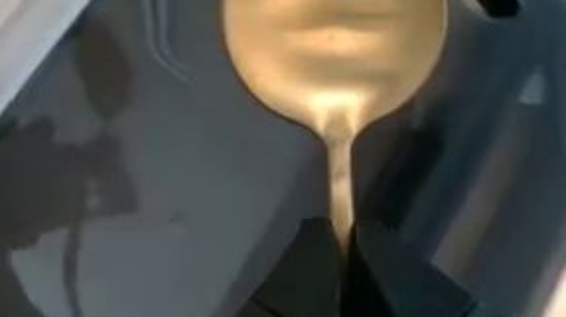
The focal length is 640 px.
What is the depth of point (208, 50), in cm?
20.1
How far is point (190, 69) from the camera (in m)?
0.198
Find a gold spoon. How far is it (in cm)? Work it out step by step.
Location: (332, 14)
Endpoints: (224, 19), (403, 101)
Apparent span = √((403 - 224)² + (101 - 19)²) = 197 px
Real span ≈ 3.4 cm
Depth = focal length · real span / apparent span = 640 · 3.4 / 197 = 11.0 cm
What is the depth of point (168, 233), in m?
0.198
